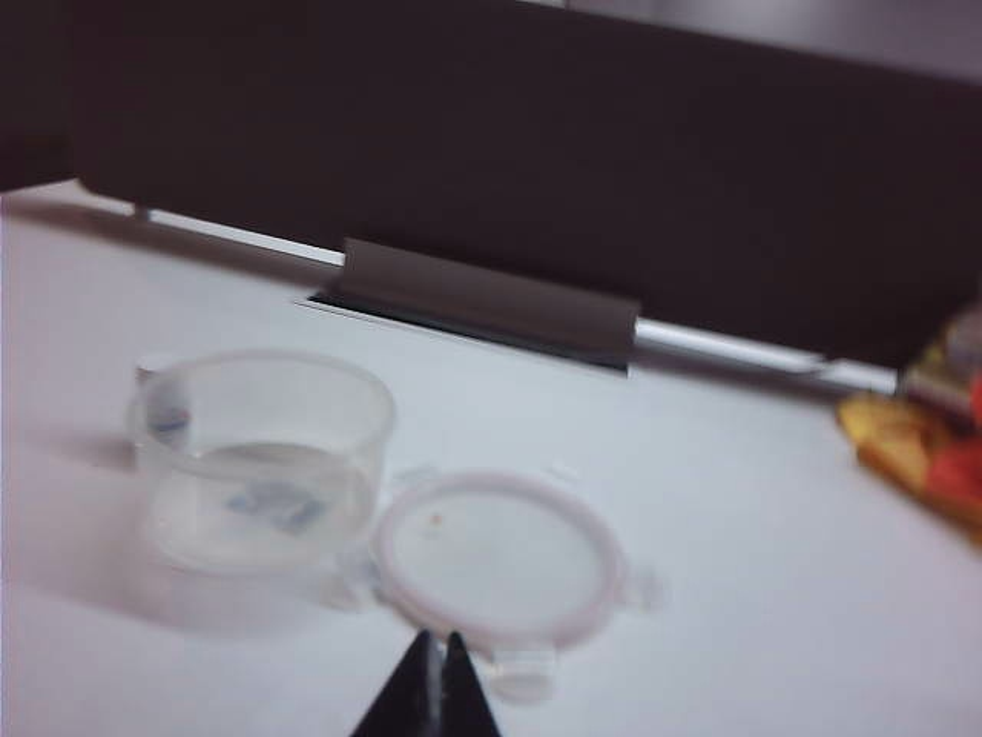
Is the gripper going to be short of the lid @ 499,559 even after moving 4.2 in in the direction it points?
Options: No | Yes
Yes

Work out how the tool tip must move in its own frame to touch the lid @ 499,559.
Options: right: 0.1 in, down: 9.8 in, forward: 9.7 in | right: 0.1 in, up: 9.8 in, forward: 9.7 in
right: 0.1 in, down: 9.8 in, forward: 9.7 in

